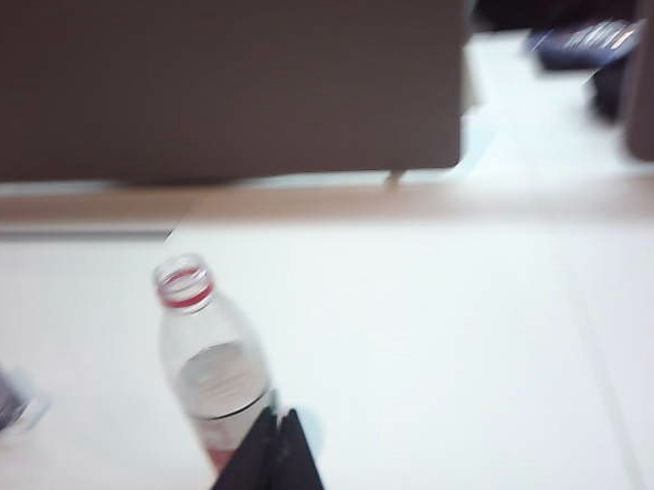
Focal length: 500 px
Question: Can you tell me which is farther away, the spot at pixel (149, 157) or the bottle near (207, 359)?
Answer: spot at pixel (149, 157)

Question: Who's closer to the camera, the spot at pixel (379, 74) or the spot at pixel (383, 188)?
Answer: spot at pixel (379, 74)

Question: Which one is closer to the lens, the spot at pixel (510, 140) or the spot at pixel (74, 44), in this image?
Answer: spot at pixel (74, 44)

